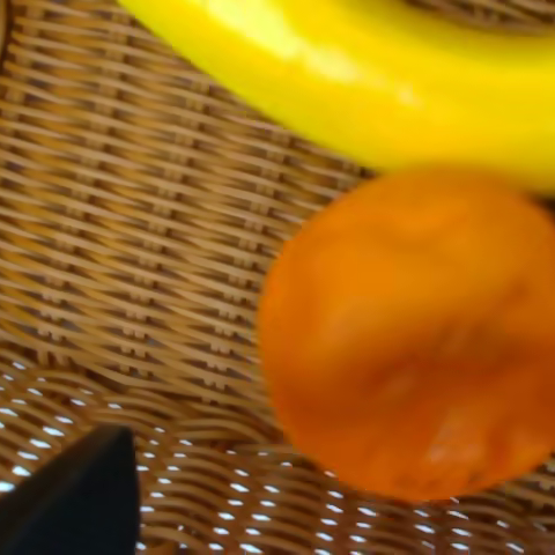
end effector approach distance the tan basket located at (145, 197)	10.6 centimeters
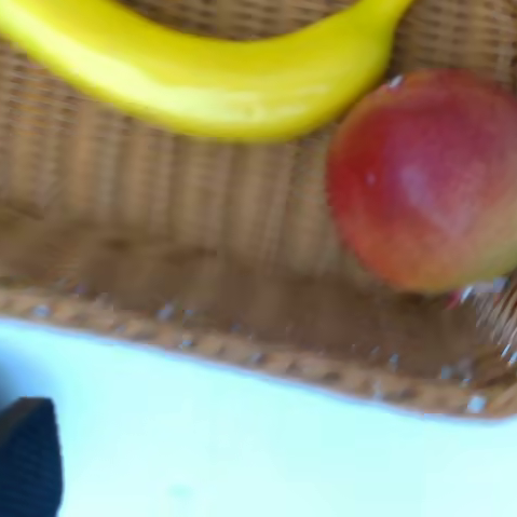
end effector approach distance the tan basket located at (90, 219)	17.2 centimeters
